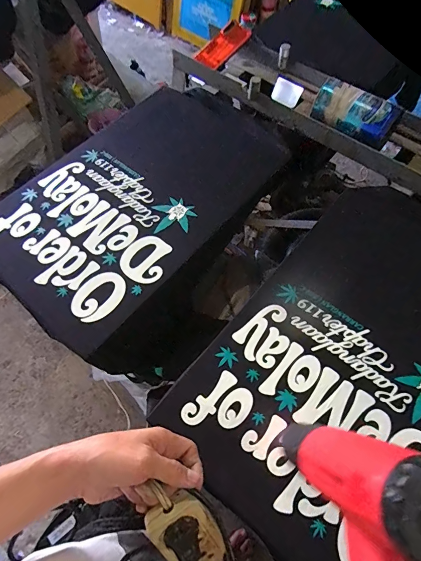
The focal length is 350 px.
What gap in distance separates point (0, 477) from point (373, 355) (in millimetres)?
526

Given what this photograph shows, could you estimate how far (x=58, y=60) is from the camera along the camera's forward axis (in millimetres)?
1841

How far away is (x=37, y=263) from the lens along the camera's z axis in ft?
2.21

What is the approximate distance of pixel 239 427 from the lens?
52.2cm

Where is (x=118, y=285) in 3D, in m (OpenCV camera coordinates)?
(-0.172, 0.010, 0.643)

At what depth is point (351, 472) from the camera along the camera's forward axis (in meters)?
0.28

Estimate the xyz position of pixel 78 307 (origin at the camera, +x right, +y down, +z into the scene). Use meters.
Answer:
(-0.238, 0.049, 0.625)

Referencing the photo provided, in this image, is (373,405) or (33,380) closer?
(373,405)

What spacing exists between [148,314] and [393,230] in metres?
0.59

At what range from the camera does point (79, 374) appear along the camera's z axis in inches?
56.01

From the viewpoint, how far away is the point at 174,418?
52.7cm

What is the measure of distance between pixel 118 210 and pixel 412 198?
0.64 m

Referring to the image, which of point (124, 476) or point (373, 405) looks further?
point (373, 405)

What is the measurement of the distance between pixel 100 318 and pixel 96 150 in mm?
433

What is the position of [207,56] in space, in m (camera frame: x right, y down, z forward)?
(-0.009, -0.625, 0.964)

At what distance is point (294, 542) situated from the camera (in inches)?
18.05

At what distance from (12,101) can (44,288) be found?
1.44m

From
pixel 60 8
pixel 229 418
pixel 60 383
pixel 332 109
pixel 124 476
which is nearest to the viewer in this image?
pixel 124 476

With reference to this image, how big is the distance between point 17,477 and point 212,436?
0.897 feet

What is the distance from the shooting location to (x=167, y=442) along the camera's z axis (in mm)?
361

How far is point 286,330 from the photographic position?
59.3cm

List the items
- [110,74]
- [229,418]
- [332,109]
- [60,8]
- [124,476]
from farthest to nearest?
[110,74] → [60,8] → [332,109] → [229,418] → [124,476]

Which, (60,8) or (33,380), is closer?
(33,380)
